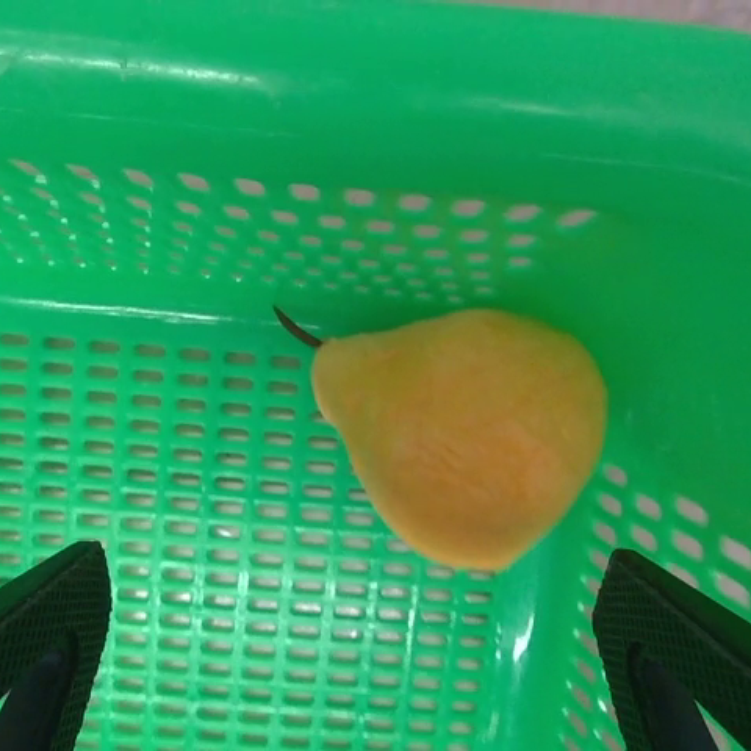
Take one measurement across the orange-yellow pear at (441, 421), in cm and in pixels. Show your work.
Physical size ≈ 4.9 cm
Opposite edges: (440, 562), (442, 316)
Size in pixels = √((442 - 440)² + (562 - 316)²) = 246 px
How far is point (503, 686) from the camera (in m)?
0.173
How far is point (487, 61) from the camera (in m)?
0.065
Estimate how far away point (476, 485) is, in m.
0.114
